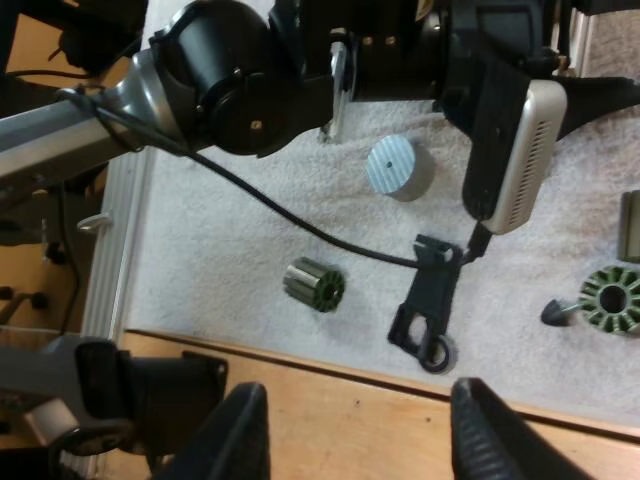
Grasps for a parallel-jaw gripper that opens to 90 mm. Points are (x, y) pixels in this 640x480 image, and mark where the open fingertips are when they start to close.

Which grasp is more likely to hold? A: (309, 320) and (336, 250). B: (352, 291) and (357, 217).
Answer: A

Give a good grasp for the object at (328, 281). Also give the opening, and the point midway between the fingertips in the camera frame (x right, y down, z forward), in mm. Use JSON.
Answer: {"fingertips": [[311, 320], [333, 249]], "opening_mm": 68, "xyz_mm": [-4, 32, 549]}

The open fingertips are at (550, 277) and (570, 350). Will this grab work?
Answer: Yes

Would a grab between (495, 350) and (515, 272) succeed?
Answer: No

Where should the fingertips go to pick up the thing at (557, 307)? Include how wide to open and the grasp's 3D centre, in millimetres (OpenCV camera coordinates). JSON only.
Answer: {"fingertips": [[532, 305], [588, 325]], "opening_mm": 39, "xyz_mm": [155, 43, 411]}

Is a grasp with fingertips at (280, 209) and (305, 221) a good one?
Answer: No

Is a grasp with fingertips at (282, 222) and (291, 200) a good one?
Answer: Yes

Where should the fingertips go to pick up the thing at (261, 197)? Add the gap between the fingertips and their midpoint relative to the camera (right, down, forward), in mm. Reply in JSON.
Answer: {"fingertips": [[287, 229], [299, 202]], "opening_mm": 29, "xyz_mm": [-33, -33, 595]}

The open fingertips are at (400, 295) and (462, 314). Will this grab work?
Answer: Yes

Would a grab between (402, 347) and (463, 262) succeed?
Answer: No

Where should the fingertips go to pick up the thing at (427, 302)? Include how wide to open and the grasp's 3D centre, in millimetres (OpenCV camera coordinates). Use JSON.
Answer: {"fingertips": [[395, 305], [460, 318]], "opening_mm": 61, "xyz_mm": [78, 48, 478]}

